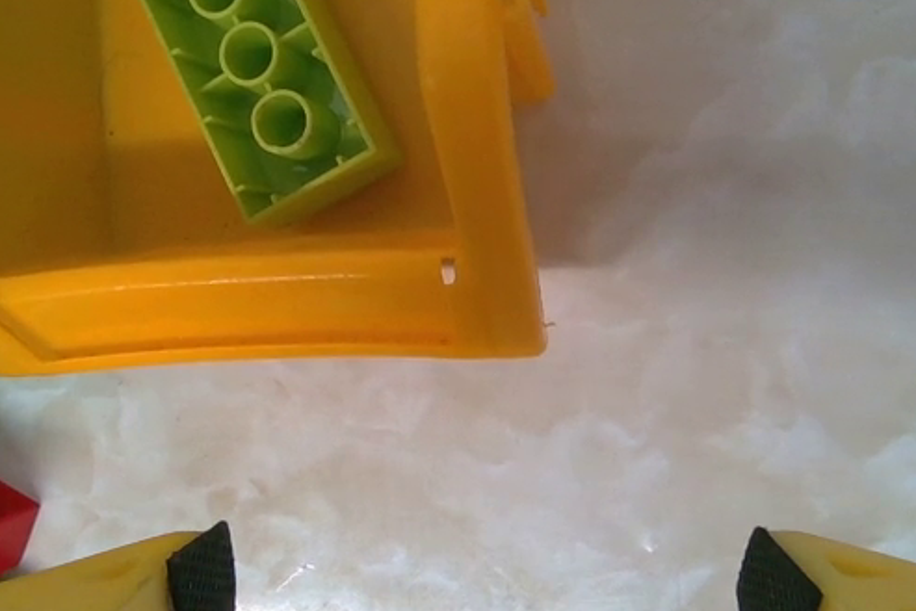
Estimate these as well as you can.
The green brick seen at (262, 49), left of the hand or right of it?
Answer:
Left
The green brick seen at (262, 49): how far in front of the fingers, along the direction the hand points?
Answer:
Roughly 9.3 centimeters
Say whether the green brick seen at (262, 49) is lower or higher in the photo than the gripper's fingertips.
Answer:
Higher
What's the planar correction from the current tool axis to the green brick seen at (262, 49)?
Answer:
Left by 4.6 centimeters; up by 5.2 centimeters
